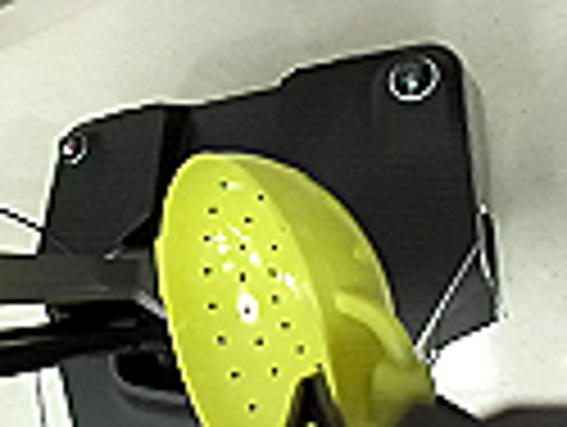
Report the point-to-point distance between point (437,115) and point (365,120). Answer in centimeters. 8
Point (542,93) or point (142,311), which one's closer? point (142,311)
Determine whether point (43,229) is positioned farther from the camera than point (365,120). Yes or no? Yes
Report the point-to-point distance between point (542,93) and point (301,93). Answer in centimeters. 43
